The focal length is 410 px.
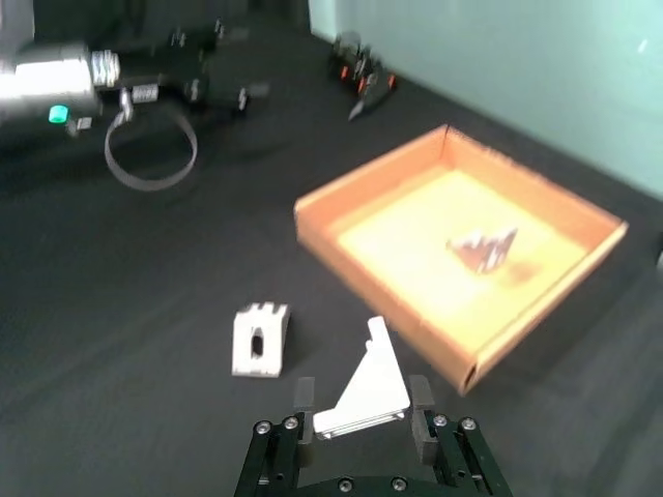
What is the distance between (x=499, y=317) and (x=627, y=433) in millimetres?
107

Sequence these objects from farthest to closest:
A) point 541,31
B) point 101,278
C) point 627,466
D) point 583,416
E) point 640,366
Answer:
point 541,31 → point 101,278 → point 640,366 → point 583,416 → point 627,466

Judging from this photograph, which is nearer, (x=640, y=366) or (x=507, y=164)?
(x=640, y=366)

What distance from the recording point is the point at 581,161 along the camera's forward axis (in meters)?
0.465

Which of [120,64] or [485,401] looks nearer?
[485,401]

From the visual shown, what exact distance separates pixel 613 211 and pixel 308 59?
48.7cm

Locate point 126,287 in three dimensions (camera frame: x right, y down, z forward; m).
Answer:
(-0.175, 0.033, 0.350)

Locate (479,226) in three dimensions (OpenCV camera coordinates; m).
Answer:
(0.143, -0.022, 0.393)

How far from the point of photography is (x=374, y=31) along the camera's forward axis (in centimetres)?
100.4

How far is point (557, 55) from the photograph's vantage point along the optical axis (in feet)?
2.255

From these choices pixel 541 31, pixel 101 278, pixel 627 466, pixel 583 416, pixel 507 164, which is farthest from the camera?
pixel 541 31

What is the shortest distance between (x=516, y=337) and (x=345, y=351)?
0.398ft

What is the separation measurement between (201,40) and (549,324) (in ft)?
1.337

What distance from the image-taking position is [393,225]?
39.5cm

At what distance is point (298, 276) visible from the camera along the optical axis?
1.168 ft

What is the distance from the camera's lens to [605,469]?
250 millimetres

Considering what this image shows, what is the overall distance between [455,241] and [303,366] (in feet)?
0.587

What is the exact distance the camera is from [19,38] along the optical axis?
0.328m

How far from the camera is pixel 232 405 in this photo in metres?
0.280

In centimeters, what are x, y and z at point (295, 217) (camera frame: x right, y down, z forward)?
(-3.1, -2.8, 36.8)

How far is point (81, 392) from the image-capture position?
0.287m

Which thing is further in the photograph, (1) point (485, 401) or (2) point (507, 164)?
(2) point (507, 164)

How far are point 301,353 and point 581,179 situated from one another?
0.362 meters
